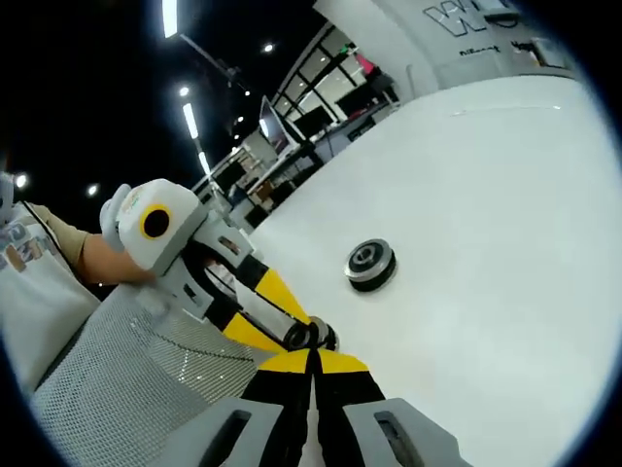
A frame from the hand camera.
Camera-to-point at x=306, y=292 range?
213 millimetres from the camera.
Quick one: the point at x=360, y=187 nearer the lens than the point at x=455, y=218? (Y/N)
N
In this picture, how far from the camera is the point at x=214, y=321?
Its depth is about 133 millimetres.
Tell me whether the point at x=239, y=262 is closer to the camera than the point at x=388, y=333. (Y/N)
N
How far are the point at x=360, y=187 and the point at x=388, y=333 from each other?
Straight line: 263 millimetres.
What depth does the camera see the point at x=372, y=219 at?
About 234 millimetres.
